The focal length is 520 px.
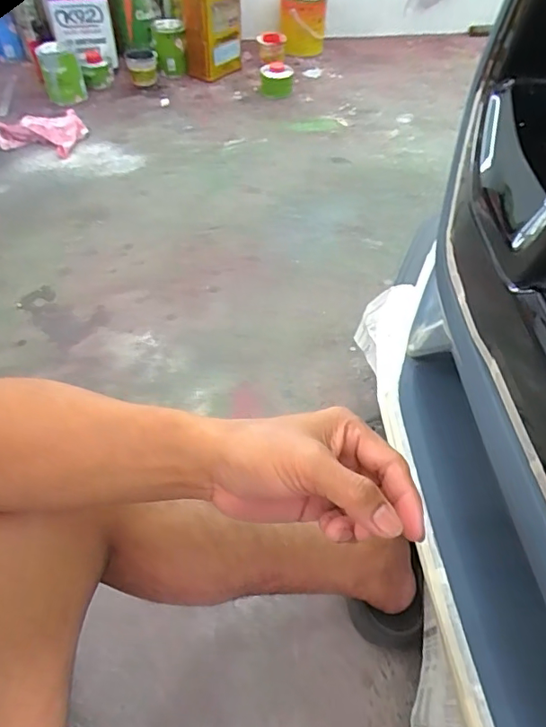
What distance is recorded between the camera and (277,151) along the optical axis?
1307 millimetres

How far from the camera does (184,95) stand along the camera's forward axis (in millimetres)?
1523

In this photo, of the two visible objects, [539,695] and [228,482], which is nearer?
[228,482]

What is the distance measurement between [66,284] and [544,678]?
0.951 m

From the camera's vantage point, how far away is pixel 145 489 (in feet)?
1.144

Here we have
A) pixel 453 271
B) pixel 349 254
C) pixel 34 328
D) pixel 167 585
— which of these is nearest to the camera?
pixel 453 271

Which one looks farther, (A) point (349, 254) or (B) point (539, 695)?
(A) point (349, 254)

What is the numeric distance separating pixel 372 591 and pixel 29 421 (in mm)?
407

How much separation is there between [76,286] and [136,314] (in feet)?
0.470

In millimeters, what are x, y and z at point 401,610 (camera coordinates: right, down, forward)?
(148, 284, 593)

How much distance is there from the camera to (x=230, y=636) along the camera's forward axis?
0.607m

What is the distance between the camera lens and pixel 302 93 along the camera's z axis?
149.4 centimetres

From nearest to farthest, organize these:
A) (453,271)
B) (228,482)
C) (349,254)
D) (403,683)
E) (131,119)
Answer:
(228,482)
(453,271)
(403,683)
(349,254)
(131,119)

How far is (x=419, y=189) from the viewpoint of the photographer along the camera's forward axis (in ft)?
3.990

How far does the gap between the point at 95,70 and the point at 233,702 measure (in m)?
1.611

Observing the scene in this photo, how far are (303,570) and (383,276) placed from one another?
63.1 cm

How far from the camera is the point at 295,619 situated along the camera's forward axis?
0.615 m

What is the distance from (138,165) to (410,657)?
1.174 metres

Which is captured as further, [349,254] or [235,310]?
[349,254]

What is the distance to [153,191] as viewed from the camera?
47.37 inches

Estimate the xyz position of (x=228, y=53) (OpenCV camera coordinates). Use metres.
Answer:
(-0.137, -0.959, 1.601)

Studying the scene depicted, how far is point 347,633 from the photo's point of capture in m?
0.604

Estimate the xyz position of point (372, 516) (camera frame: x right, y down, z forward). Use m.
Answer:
(0.053, 0.082, 0.277)
